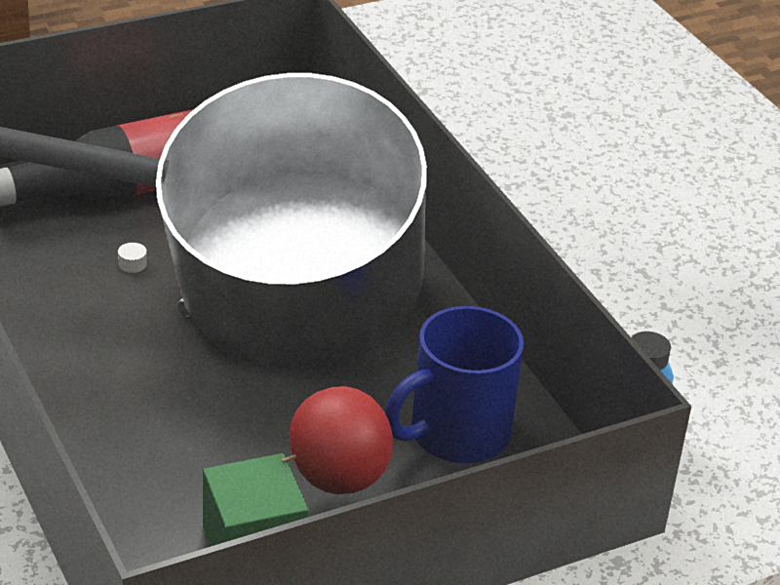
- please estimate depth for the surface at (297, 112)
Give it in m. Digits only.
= 1.50
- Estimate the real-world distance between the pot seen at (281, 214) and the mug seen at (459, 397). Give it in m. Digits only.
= 0.27
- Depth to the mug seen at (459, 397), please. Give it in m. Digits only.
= 1.34
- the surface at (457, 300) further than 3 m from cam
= no
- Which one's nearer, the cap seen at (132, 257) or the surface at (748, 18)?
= cap seen at (132, 257)
